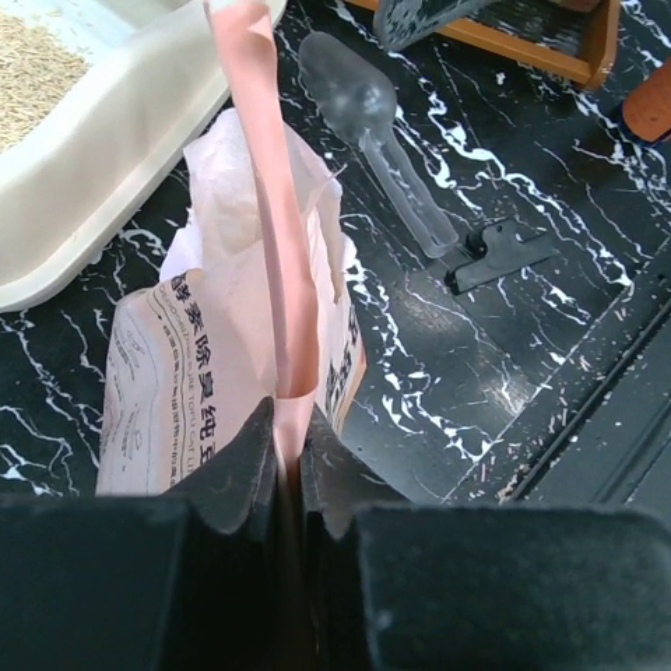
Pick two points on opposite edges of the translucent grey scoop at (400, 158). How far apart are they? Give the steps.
True size ≈ 21.9 cm
Endpoints: (308, 36), (457, 232)
Size in the image = √((457 - 308)² + (232 - 36)²) = 246 px
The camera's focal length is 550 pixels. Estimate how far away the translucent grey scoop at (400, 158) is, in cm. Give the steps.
Depth = focal length · true size / size in the image = 550 · 21.9 / 246 = 49.0 cm
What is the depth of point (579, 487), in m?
0.417
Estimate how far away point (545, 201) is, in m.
0.482
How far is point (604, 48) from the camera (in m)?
0.488
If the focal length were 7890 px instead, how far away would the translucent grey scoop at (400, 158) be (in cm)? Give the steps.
Depth = focal length · true size / size in the image = 7890 · 21.9 / 246 = 702.4 cm
